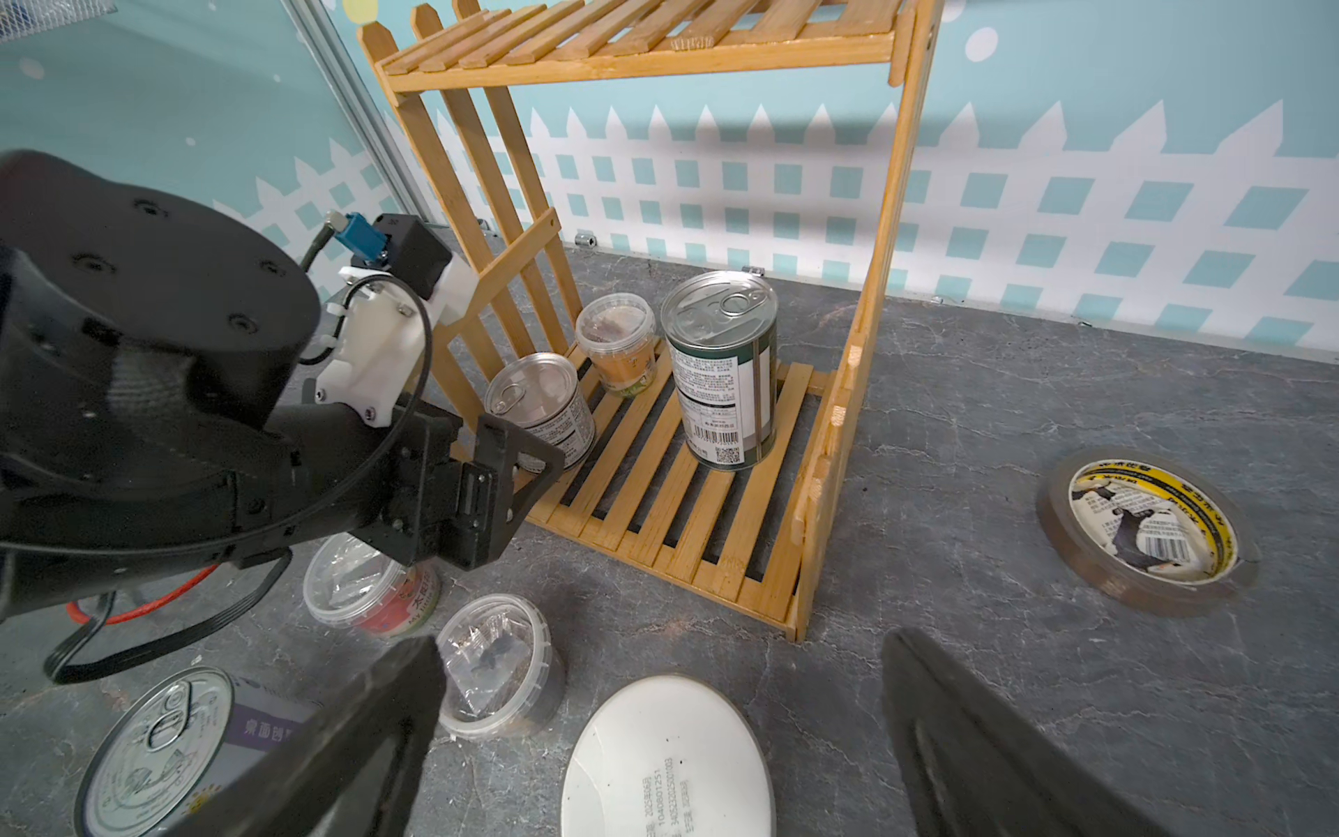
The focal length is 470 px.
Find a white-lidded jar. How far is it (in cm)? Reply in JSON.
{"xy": [616, 323], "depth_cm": 41.7}
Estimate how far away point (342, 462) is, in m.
0.206
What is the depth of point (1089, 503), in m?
0.312
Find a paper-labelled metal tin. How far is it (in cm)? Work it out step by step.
Location: (532, 396)
Edge pixels: (504, 368), (595, 434)
Span in the image = sqrt((595 - 504)^2 + (434 - 368)^2) = 112 px
Real span: about 9.2 cm
Distance from the camera = focal length * real span / span in the image = 470 * 9.2 / 112 = 38.6 cm
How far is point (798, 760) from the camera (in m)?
0.266
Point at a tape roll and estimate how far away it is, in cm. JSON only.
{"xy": [1104, 469], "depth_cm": 32.7}
